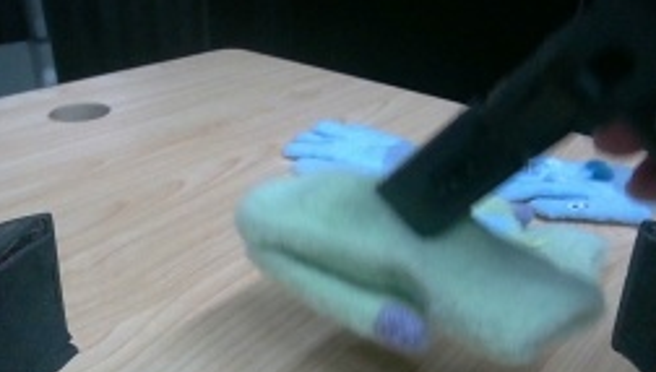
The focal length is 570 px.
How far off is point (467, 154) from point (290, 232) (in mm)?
61

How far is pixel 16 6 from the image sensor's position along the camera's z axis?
1541 mm

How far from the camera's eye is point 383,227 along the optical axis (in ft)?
0.592

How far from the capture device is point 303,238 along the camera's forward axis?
183 mm

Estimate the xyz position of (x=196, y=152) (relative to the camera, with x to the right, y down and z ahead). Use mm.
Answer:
(-94, -24, 397)

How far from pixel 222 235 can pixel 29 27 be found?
4.888 ft

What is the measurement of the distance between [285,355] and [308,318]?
2.5 centimetres

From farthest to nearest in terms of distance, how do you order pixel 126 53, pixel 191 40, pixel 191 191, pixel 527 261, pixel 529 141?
1. pixel 191 40
2. pixel 126 53
3. pixel 191 191
4. pixel 527 261
5. pixel 529 141

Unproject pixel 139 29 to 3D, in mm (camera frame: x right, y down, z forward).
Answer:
(-622, -512, 1842)

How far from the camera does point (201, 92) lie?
0.528m

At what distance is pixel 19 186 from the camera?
338 mm

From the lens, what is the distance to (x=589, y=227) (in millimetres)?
328

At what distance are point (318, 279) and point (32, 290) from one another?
114 millimetres

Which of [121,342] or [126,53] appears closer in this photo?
[121,342]

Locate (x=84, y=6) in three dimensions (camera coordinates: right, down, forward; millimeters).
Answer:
(-741, -545, 1693)

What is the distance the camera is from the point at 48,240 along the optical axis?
8.2 centimetres

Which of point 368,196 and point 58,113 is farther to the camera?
point 58,113

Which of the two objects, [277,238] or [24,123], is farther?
[24,123]

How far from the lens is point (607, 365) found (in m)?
0.228

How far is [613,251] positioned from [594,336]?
78mm

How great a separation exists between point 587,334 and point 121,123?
1.181 feet

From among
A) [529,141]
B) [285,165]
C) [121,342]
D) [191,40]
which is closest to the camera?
[529,141]

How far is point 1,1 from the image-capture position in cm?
151.5
